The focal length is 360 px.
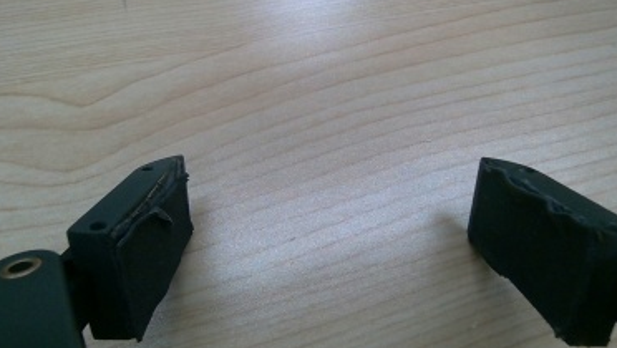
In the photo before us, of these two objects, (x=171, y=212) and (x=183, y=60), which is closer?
(x=171, y=212)

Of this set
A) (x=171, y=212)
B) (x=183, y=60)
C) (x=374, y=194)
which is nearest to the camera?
(x=171, y=212)

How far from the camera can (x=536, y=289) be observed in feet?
0.23

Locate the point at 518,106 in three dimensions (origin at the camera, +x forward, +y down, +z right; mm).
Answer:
(122, -22, 70)

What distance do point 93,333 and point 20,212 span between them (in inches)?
2.35

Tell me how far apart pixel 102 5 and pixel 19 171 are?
0.07 metres

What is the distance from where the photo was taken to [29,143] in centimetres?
11.0

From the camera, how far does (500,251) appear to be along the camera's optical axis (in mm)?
79

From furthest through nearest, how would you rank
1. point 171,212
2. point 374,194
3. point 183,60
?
point 183,60 > point 374,194 > point 171,212

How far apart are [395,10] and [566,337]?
122mm

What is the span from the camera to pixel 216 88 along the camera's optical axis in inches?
4.80

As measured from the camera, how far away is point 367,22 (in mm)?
138

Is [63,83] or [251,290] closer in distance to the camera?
[251,290]

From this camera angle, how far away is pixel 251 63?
0.13 meters

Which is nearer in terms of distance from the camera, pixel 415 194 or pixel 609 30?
pixel 415 194

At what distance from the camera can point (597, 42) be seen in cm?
13.7

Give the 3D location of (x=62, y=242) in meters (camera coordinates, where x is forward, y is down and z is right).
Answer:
(0.097, 0.019, -0.068)

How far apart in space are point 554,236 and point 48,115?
14.2 cm

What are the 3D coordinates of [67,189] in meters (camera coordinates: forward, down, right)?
(0.104, 0.005, -0.072)

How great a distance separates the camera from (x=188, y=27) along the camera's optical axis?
0.13 meters

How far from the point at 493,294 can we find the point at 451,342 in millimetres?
17

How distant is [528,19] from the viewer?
141 millimetres

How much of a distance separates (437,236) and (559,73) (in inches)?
3.14
